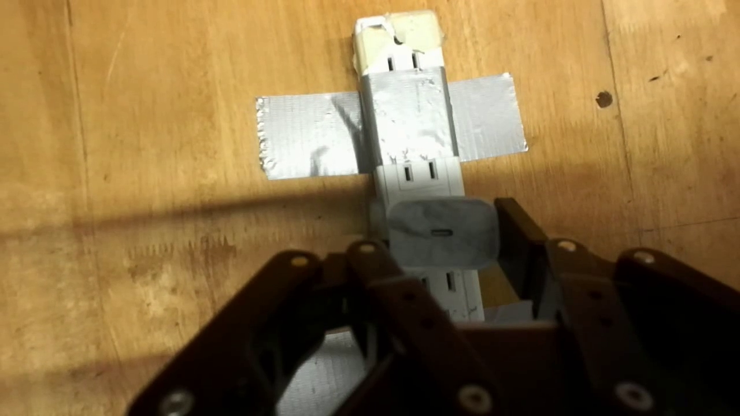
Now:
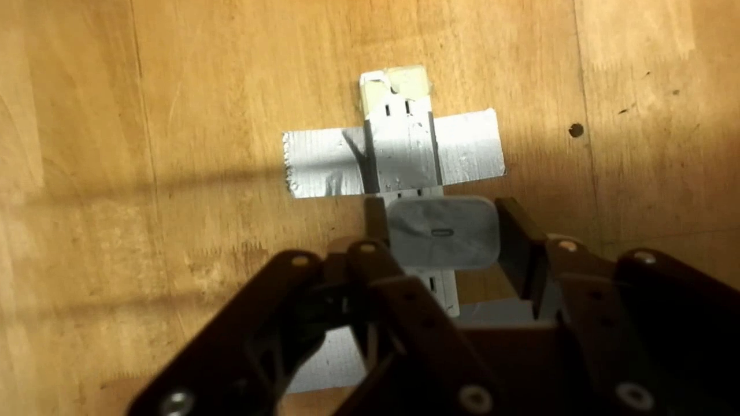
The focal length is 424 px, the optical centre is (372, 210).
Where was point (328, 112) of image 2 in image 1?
[312, 74]
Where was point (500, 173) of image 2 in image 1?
[521, 149]
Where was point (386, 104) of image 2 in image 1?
[389, 56]
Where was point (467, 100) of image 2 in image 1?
[480, 63]
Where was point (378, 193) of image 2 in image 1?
[380, 166]
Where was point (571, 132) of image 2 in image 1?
[598, 101]
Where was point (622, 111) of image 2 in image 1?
[653, 78]
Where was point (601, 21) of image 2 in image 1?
out of view
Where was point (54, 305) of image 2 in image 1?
out of view
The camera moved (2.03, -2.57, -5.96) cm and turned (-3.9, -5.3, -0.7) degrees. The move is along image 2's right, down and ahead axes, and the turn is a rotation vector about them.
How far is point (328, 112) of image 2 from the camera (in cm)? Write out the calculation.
Same point in image 1: (312, 74)
Lens distortion: small
Without the rotation = (312, 74) rotated by (3.9, 5.3, 0.7) degrees = (352, 42)
Parallax in y = 42 - 112 = -70 px
Pixels from centre = 42 - 210 = -168 px
Depth = (focal length · move down - pixels from centre · move ahead) / parallax = (424 · (-2.57) - (-168) · (-5.96)) / (-70) = (-1089.68 - 1001.28) / (-70) = -2090.96 / (-70) = 29.9 cm
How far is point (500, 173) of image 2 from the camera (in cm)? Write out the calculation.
Same point in image 1: (521, 149)
Lens distortion: small
Without the rotation = (521, 149) rotated by (3.9, 5.3, 0.7) degrees = (570, 118)
Parallax in x = 570 - 500 = 70 px
Pixels from centre = 570 - 372 = 198 px
Depth = (focal length · move right - pixels from centre · move ahead) / parallax = (424 · 2.03 - 198 · (-5.96)) / 70 = (860.72 - (-1180.08)) / 70 = 2040.8 / 70 = 29.2 cm
